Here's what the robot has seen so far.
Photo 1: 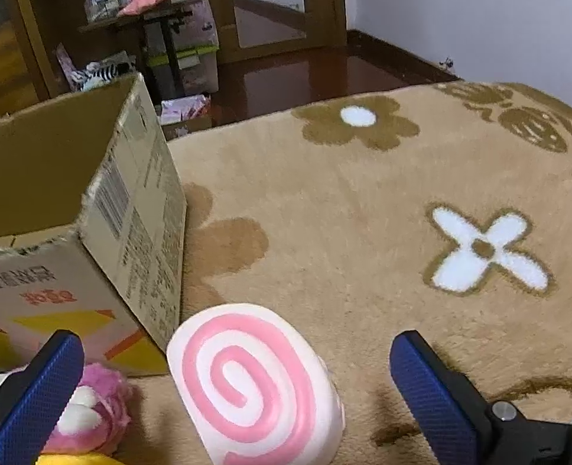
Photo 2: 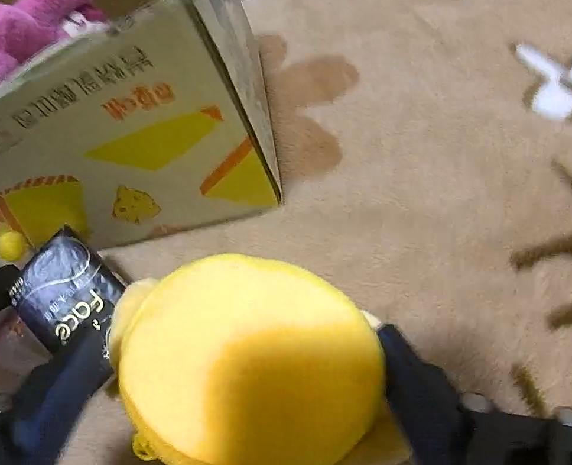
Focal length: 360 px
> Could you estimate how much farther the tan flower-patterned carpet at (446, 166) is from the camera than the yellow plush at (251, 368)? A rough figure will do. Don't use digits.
Seven centimetres.
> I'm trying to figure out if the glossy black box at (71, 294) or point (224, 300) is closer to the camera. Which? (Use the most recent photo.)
Point (224, 300).
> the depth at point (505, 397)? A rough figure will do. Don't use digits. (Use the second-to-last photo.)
Fourteen centimetres.
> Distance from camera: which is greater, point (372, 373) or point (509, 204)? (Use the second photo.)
Point (509, 204).
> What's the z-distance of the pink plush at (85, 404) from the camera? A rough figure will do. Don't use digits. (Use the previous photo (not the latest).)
Twelve centimetres.
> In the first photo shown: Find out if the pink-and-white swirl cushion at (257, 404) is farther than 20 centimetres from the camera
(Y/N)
N.
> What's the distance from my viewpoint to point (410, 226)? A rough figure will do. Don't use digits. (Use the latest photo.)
Fifteen centimetres.
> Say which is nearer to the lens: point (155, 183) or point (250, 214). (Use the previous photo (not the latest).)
Point (155, 183).
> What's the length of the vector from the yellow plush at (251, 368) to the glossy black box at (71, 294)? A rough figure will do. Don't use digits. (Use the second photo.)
Nine centimetres.
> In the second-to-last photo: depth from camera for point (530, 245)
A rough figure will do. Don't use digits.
Twenty-one centimetres.
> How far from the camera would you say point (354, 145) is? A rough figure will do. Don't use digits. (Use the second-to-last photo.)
Thirty-one centimetres.
